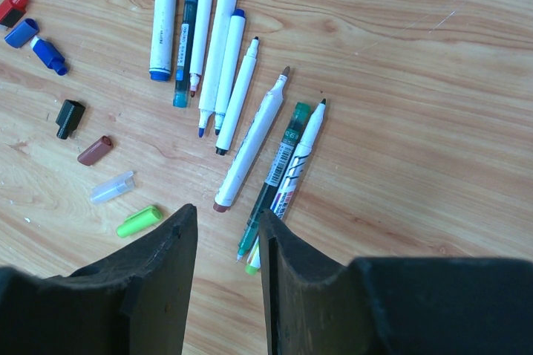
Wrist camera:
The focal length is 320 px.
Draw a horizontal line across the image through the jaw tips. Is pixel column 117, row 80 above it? yes
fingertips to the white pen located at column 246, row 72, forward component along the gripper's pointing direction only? 113 mm
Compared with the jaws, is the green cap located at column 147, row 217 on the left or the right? left
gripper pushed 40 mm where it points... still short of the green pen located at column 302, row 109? yes
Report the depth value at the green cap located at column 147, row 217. 252 mm
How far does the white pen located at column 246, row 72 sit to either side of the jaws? right by 10 mm
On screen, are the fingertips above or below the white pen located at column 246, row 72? below
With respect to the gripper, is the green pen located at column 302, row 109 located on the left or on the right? right
